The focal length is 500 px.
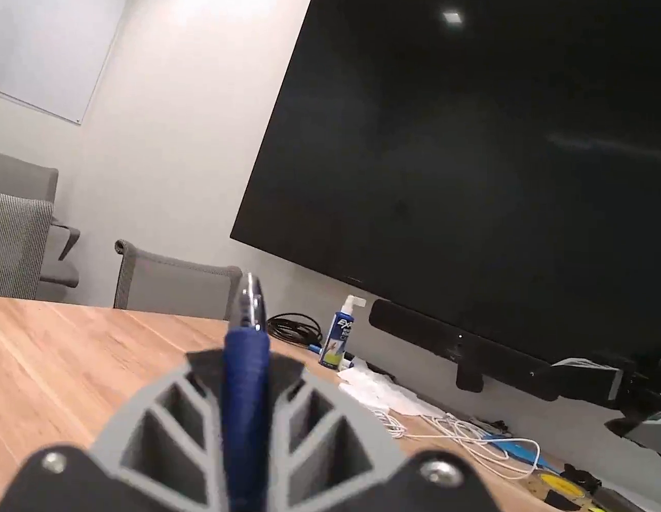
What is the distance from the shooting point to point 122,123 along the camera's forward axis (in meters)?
2.287

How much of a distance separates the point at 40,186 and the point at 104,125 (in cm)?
45.5

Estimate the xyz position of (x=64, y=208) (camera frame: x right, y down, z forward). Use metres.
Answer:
(-1.380, -0.245, 2.429)

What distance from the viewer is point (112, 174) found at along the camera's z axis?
7.387 ft

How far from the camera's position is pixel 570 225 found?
1.109 meters

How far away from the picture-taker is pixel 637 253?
3.395 feet

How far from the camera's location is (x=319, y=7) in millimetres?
1575

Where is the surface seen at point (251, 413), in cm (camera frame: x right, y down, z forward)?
(-1.5, 3.3, 10.3)

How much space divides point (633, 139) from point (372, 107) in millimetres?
649

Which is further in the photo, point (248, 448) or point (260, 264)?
point (260, 264)

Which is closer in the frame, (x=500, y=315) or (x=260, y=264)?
(x=500, y=315)

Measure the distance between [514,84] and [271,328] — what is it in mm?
907

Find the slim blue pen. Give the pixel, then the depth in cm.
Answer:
(245, 394), 10.5 cm

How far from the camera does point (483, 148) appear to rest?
4.049 ft

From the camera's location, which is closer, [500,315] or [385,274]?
[500,315]

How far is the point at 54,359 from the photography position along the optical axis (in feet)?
2.119

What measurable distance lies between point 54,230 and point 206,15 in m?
1.276

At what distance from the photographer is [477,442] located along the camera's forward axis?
1.051 meters
